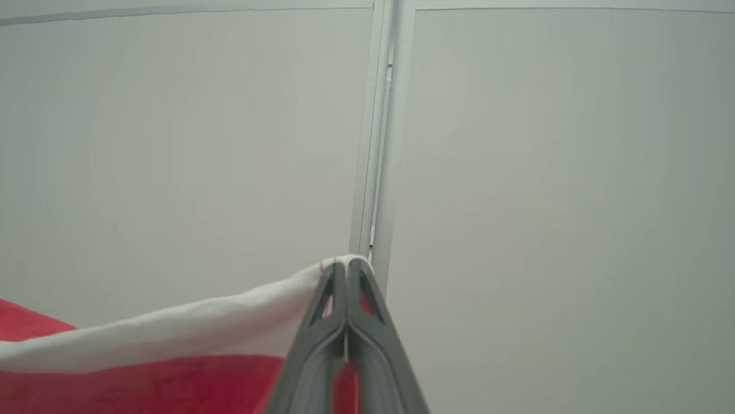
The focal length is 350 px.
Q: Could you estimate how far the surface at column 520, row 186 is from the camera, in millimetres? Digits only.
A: 591
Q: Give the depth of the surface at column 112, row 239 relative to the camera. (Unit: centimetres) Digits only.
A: 66.2
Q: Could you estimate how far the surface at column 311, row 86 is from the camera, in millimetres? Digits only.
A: 657
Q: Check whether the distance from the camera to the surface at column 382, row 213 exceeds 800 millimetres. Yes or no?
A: No.
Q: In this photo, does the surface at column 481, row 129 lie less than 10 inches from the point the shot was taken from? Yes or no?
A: No.
